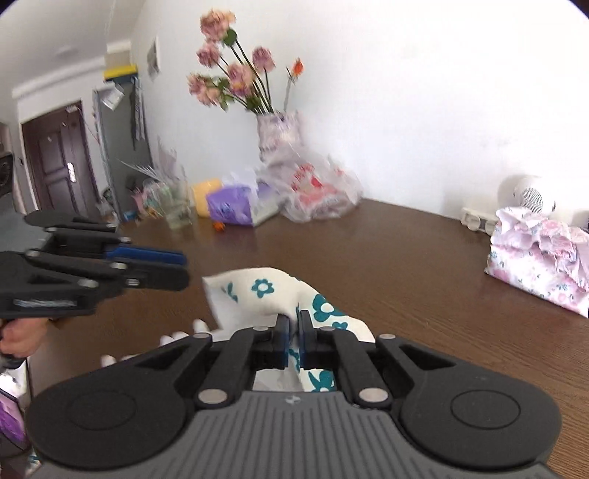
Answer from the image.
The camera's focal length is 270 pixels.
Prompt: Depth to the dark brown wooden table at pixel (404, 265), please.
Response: 38.4 centimeters

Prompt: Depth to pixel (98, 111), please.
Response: 212.6 centimeters

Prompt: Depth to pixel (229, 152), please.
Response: 122.0 centimeters

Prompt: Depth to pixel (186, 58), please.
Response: 126.9 centimeters

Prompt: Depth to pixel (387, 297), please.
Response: 32.4 centimeters

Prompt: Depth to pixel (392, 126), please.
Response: 56.8 centimeters

